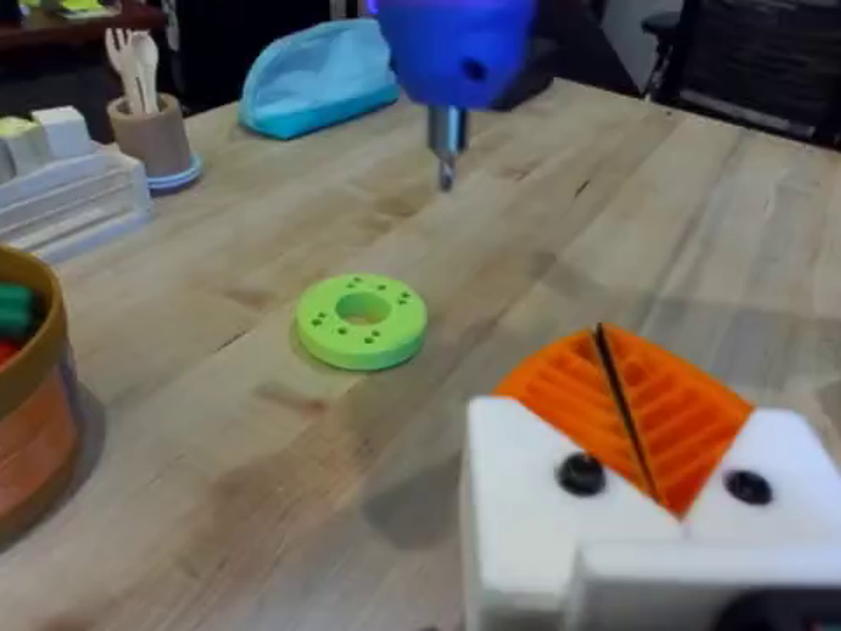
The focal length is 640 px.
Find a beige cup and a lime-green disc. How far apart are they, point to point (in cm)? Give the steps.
Beige cup: at (151, 137), depth ≈ 54.3 cm
Lime-green disc: at (361, 312), depth ≈ 45.4 cm
Gap across the image ≈ 24.2 cm
Depth gap = 54.3 - 45.4 = 8.9 cm
Total distance = √(gap across the image² + depth gap²) = √(24.2² + 8.9²) = 25.8 cm
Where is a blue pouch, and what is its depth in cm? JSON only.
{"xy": [319, 77], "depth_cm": 70.5}
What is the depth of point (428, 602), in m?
0.30
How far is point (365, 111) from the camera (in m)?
0.77
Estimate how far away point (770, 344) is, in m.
0.48
